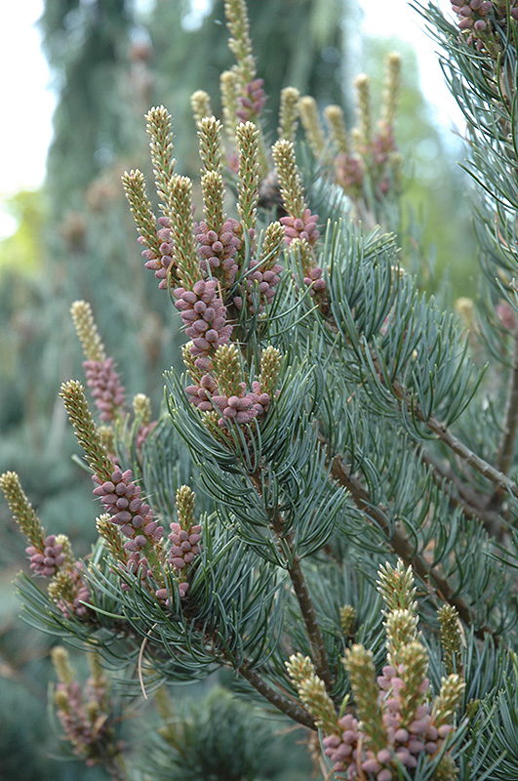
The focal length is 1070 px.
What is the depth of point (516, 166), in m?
0.493
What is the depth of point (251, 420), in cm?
44.5
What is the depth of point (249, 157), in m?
0.455
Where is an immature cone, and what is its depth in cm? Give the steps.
Position in the image: (182, 541)
Opposite edges: (166, 603), (188, 486)
Span in pixels = √((188 − 166)² + (603 − 486)²) = 119 px
Physical span ≈ 5.3 cm
Depth = focal length × physical span ÷ span in pixels = 1070 × 5.3 ÷ 119 = 47.7 cm
